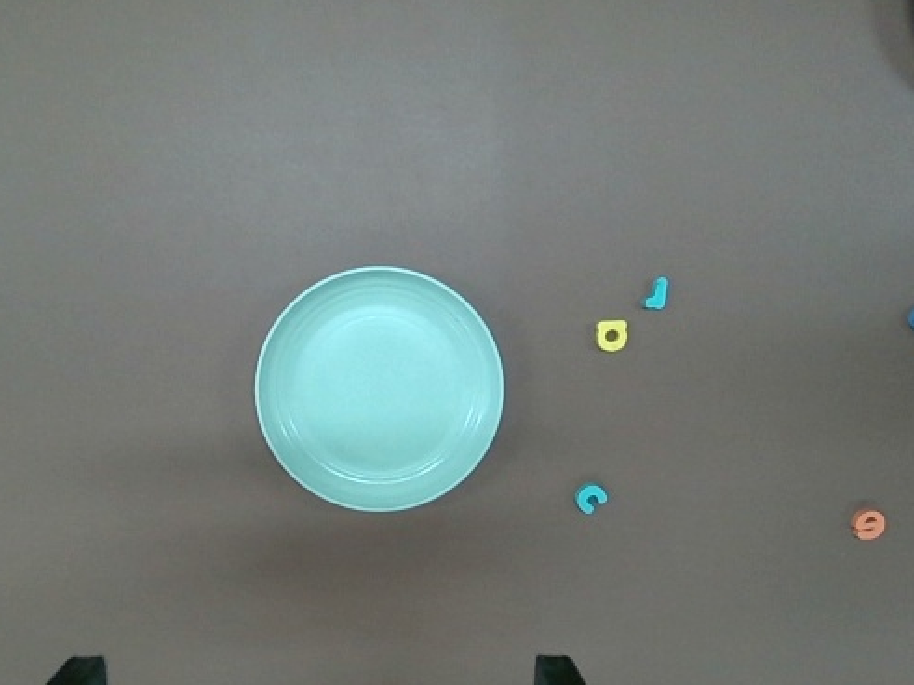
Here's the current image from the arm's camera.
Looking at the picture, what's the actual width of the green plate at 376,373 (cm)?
19.7 centimetres
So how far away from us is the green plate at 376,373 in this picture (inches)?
23.3 inches
